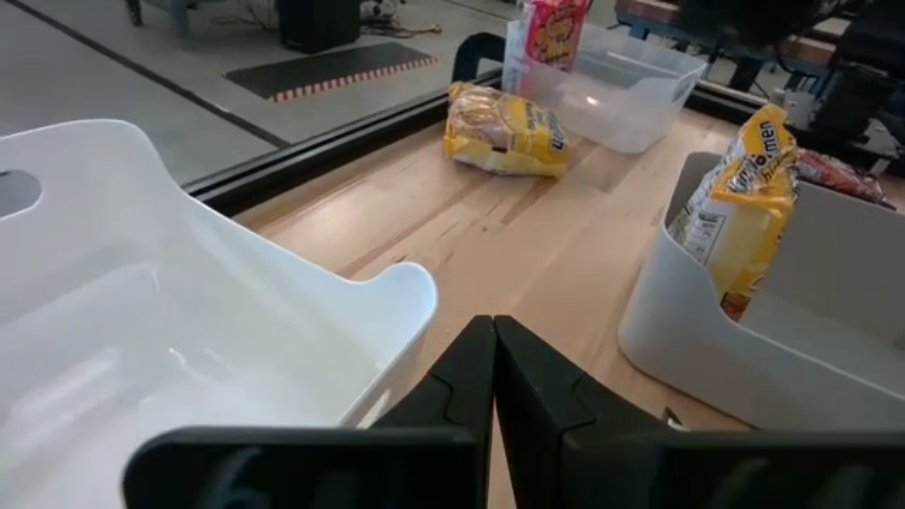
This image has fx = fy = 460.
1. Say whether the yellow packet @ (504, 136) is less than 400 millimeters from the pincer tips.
yes
